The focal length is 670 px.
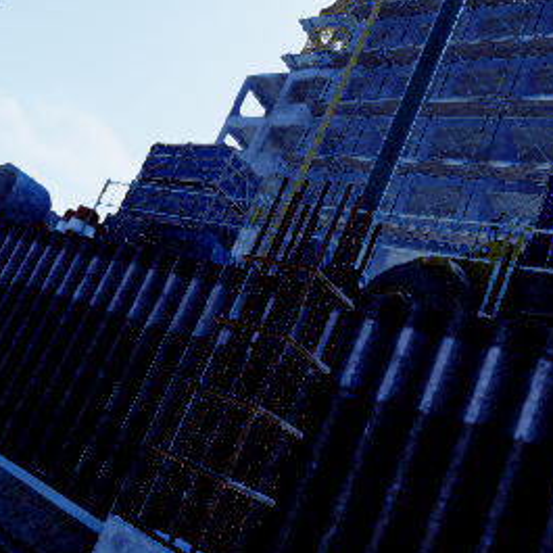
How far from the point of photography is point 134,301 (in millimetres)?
10681

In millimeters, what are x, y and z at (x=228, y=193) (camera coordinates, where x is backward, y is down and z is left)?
(-12788, -1599, 985)

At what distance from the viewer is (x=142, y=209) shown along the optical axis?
43.2 feet

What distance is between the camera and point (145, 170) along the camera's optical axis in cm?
1365

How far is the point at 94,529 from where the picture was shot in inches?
146

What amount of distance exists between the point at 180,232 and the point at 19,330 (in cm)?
350

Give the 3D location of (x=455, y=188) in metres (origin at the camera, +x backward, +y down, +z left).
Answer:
(-37.83, -4.72, -9.35)

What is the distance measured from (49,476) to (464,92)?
4005cm

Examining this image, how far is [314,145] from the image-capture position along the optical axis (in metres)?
41.0

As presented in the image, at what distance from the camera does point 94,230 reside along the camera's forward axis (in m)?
14.5

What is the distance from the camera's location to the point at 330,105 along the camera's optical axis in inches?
1646

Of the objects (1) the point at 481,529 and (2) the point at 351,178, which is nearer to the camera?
(1) the point at 481,529

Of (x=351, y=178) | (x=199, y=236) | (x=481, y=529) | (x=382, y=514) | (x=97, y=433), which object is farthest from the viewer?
(x=351, y=178)

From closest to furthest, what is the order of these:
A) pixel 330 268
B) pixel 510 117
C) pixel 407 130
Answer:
pixel 330 268
pixel 407 130
pixel 510 117

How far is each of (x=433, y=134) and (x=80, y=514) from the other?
38831 mm

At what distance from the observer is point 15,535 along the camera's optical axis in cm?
408

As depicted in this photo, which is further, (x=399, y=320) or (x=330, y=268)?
(x=399, y=320)

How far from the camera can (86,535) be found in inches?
151

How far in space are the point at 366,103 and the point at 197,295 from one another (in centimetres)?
3406

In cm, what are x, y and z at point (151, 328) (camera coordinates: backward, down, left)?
(-1025, 81, 200)

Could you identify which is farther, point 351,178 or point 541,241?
point 351,178

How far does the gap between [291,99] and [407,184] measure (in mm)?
16297

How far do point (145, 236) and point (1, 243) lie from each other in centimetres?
343
